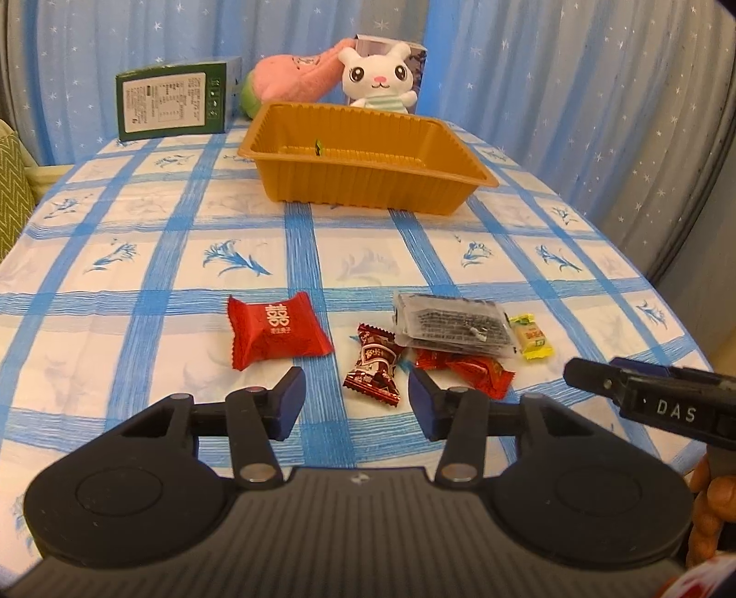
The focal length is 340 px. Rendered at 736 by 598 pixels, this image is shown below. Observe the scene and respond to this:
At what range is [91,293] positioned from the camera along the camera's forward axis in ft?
0.734

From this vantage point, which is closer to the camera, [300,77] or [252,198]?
[252,198]

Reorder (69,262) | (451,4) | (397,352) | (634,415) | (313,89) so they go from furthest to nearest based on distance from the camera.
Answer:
(451,4) → (313,89) → (69,262) → (397,352) → (634,415)

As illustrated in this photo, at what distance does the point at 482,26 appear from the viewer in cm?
65.3

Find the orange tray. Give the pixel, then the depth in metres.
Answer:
(368, 184), 0.347 metres

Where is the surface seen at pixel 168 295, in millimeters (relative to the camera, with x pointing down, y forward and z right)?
(3, 239, -149)

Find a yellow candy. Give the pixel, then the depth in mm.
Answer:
(534, 338), 245 mm

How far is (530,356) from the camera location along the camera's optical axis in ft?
0.787

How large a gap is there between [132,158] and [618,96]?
1.262m

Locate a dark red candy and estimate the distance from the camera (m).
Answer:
[374, 368], 0.202 m

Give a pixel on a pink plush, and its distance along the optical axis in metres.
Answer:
[295, 76], 0.540 metres

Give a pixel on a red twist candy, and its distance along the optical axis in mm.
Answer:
[474,368], 212 mm

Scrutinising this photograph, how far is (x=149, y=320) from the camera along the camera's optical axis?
21.8 cm

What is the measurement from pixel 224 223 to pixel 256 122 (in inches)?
5.61

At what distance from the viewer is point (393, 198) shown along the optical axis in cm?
37.0

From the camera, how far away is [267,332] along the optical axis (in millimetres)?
197

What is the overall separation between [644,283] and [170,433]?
552mm

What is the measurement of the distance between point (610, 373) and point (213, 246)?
32.6 centimetres

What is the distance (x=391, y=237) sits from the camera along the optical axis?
34.5cm

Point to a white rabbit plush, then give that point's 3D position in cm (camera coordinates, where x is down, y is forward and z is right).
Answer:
[377, 78], at (-36.0, 50.4, 3.2)

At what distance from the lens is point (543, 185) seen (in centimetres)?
56.0

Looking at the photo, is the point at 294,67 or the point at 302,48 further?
the point at 302,48

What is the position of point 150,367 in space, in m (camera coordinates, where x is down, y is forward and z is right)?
(0.050, 0.191, -0.136)
